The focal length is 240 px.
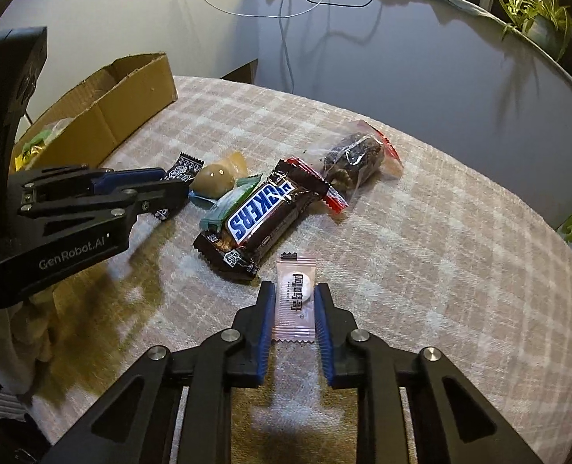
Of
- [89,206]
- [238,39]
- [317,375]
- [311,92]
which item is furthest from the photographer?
[311,92]

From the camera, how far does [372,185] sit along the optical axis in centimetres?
16.6

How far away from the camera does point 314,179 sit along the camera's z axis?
14.8cm

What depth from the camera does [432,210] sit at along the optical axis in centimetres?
15.5

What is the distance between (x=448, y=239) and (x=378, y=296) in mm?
73

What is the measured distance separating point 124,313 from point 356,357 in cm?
13.3

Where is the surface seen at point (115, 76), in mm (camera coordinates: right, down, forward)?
(-273, -245, 249)

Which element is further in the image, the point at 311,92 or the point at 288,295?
the point at 311,92

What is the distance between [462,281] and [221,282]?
154 mm

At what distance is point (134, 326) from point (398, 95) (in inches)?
26.73

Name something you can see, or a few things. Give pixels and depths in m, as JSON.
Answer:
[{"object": "small pink packet", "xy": [294, 306], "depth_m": 0.123}]

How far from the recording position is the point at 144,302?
0.124 m

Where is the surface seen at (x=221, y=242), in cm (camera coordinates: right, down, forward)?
(-3.7, 0.6, 13.4)

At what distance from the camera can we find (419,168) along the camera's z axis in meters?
0.177

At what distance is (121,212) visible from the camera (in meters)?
0.089

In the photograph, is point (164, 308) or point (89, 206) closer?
point (89, 206)

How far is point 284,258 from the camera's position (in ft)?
0.452

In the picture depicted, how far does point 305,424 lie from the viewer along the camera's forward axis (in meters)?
0.091
